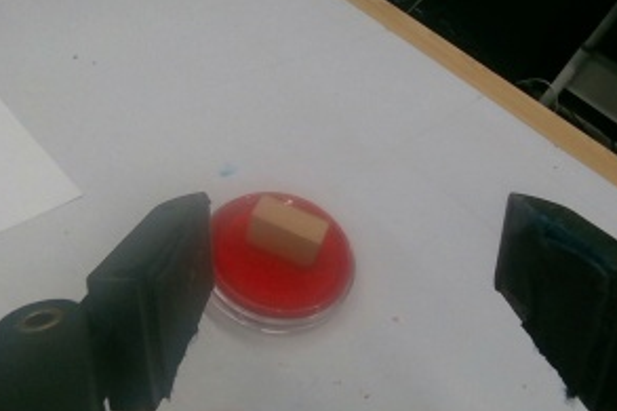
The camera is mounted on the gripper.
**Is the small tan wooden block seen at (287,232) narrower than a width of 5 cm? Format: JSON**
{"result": true}

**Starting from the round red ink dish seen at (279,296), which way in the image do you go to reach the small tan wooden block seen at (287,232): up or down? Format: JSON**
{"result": "up"}

